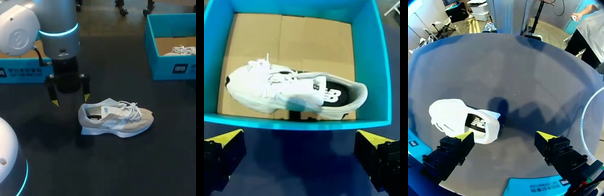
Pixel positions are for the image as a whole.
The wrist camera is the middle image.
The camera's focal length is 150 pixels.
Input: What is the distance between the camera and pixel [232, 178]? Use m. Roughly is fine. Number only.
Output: 0.33
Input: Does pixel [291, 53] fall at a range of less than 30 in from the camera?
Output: Yes.
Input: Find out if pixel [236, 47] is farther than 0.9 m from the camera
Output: No.
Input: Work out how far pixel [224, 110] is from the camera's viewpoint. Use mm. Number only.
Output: 342
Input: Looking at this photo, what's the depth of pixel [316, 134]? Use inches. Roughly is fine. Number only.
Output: 15
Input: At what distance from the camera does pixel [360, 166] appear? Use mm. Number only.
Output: 385
